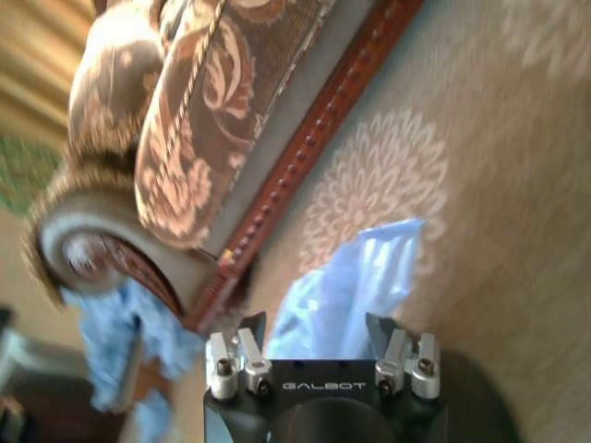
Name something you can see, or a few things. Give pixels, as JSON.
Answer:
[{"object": "garbage bag", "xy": [356, 273]}]

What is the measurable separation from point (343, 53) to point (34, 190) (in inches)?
82.81

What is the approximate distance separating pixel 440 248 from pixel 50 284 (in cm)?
98.9

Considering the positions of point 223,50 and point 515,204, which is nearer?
point 515,204

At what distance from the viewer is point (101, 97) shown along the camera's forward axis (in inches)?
30.10

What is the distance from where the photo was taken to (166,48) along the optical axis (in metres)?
0.924

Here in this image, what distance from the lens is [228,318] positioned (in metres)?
1.145

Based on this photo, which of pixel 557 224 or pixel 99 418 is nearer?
pixel 557 224

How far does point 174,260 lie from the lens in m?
0.898

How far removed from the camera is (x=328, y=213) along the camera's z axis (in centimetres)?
84.0

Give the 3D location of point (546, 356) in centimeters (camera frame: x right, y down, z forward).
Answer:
(32.0, 12.6, 38.4)

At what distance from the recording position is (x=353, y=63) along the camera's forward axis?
69.9 cm

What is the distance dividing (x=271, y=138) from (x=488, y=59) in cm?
48.2

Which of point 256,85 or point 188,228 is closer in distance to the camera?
point 256,85

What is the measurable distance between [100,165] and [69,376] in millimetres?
1630

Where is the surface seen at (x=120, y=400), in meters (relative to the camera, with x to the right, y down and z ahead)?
(-0.775, 0.568, 1.302)

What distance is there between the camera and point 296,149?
789 mm

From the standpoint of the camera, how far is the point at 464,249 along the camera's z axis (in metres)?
0.507
